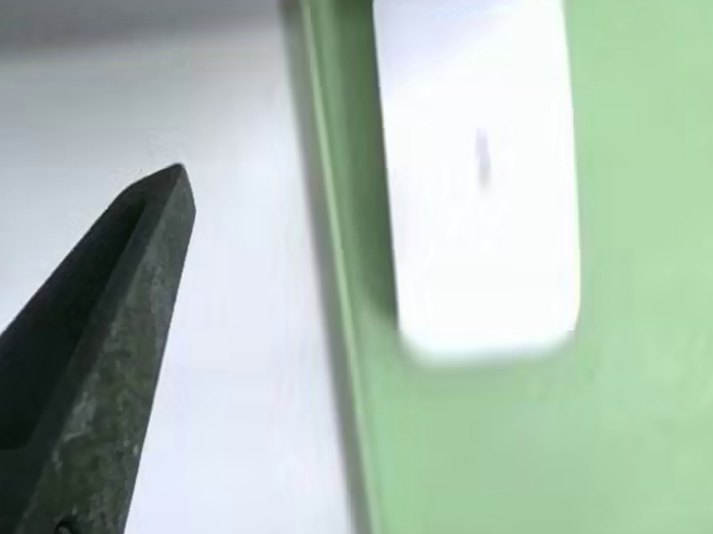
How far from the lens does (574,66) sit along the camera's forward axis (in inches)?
11.18

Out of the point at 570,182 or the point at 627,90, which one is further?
the point at 627,90

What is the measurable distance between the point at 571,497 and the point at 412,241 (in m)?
0.123

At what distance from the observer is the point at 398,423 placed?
301 millimetres

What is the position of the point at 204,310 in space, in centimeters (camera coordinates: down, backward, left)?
(1.5, -29.7, 5.3)

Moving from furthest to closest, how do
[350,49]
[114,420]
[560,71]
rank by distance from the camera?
[350,49], [560,71], [114,420]

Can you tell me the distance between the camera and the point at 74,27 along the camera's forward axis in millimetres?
283

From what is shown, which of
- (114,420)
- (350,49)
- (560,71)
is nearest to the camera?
(114,420)

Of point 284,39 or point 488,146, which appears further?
point 284,39

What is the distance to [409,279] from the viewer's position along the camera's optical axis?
0.264 meters

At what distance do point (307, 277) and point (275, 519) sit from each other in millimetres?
90

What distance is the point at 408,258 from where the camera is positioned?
262mm

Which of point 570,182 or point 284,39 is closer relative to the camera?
point 570,182

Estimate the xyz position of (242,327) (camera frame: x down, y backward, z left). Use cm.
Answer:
(2.1, -29.8, 4.0)

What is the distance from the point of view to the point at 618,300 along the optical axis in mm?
296

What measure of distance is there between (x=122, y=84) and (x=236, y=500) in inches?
6.07

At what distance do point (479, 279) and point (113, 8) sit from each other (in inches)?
6.10

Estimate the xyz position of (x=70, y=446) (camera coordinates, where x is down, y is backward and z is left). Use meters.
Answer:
(0.017, -0.081, 0.027)

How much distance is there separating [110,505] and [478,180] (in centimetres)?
18.4

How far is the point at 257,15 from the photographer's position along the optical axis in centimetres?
28.2

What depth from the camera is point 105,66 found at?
285mm

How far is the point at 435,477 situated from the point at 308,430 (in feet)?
0.163

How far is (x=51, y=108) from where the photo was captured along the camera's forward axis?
287mm
